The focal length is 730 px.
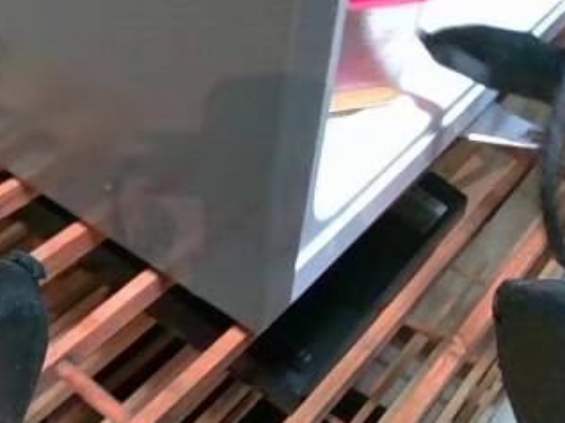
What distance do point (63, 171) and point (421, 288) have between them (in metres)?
0.17

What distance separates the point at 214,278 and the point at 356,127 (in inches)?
3.97

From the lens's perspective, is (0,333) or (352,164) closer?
(0,333)

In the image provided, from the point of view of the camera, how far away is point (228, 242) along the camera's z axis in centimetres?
27.7

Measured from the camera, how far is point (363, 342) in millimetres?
308

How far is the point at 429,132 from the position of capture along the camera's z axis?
1.146ft

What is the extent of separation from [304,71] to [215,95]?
3.5cm

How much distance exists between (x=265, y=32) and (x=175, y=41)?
0.04 meters

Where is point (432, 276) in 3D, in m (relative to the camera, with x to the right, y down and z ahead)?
(0.068, 0.030, 0.338)

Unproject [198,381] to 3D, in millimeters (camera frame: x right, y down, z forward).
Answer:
(-34, 67, 282)

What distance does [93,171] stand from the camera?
0.31m

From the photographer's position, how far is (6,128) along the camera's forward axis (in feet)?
1.10

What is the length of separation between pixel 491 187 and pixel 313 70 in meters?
0.21

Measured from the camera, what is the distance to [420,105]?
0.36 metres

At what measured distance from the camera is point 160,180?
0.921ft

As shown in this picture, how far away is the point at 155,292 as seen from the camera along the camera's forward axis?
322mm

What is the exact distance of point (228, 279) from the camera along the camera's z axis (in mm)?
291

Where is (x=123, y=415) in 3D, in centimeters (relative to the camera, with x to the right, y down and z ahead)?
(-6.2, 7.9, 27.4)

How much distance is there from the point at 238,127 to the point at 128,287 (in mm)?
111
